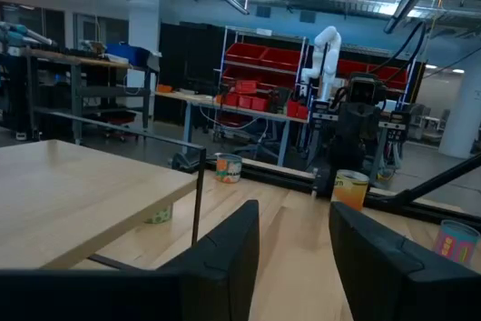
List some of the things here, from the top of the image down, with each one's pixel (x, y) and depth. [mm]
1. red plastic bin: [242, 53], 3667 mm
2. blue plastic bin: [136, 56], 3684 mm
3. red plastic bin: [284, 59], 3593 mm
4. red plastic bin: [231, 74], 3744 mm
5. red plastic bin: [269, 80], 3671 mm
6. red plastic bin: [241, 86], 3480 mm
7. red plastic bin: [230, 99], 3458 mm
8. red plastic bin: [244, 101], 3406 mm
9. red plastic bin: [259, 104], 3361 mm
10. red plastic bin: [292, 106], 3184 mm
11. red plastic bin: [231, 120], 3928 mm
12. pink and teal can: [228, 165], 723 mm
13. pink and teal can: [456, 241], 521 mm

